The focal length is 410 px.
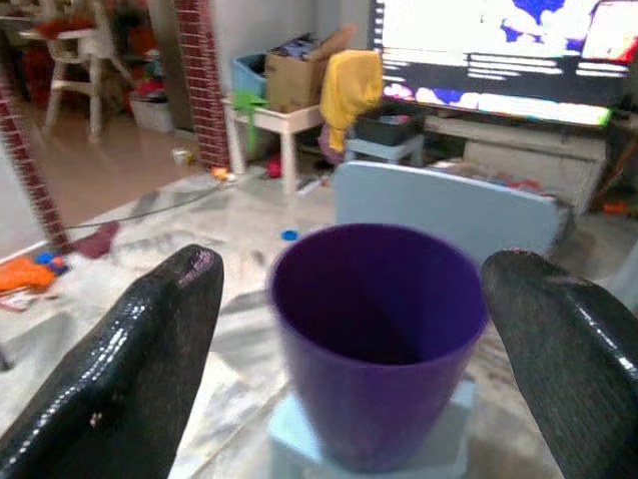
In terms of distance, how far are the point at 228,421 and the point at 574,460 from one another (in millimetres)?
1077

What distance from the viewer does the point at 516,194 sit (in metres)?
0.629

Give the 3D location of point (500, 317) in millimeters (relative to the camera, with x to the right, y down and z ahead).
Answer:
(43, 18, 96)

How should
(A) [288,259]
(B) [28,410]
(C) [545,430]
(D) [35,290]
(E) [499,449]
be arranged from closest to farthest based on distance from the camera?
(B) [28,410], (C) [545,430], (A) [288,259], (E) [499,449], (D) [35,290]

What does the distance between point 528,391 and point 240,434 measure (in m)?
1.037

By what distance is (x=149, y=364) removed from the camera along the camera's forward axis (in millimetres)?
64

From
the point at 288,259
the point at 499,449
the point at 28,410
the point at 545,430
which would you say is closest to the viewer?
the point at 28,410

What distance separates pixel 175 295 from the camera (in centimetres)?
7.3

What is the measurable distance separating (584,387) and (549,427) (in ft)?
0.060

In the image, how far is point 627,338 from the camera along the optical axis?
0.203 ft

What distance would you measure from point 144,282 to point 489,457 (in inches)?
42.26

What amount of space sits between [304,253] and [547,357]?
53.3 cm

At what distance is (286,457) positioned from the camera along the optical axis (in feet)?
2.185

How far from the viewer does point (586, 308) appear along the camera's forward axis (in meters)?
0.068

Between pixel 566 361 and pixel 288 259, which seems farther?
pixel 288 259

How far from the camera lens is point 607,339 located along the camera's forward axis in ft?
0.208

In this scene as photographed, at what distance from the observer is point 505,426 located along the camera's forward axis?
99.9 cm

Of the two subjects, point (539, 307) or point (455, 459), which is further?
point (455, 459)

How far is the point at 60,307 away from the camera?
1404 millimetres

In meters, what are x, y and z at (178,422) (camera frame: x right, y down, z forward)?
(-0.027, 0.035, 0.079)

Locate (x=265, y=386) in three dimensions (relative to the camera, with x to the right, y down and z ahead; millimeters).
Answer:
(-147, 399, 1112)

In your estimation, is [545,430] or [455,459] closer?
[545,430]
